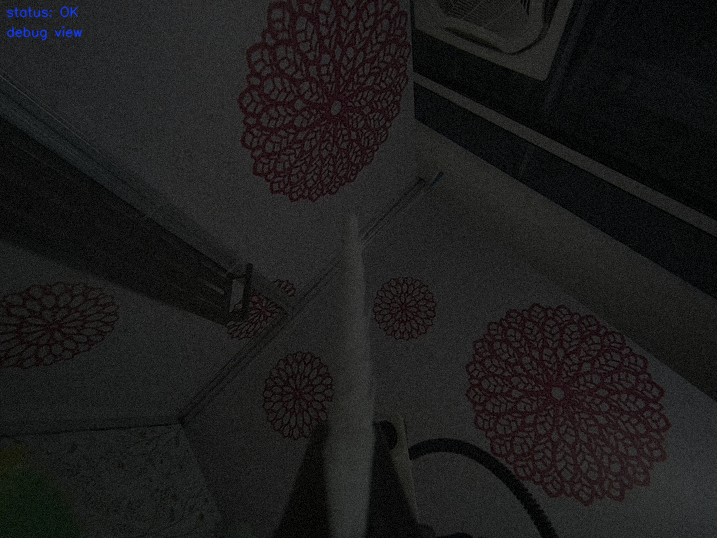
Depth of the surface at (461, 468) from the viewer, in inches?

Somewhere near 25.6 inches.

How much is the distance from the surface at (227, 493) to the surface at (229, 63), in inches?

I'd say 34.9 inches.

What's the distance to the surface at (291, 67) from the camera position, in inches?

That's 17.7 inches.

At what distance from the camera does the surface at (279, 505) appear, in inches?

Its depth is about 28.5 inches.

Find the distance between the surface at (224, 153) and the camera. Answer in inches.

Maybe 18.0 inches.

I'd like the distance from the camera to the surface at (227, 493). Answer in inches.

About 29.8 inches.

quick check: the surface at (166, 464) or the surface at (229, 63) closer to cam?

The surface at (229, 63) sits closer.

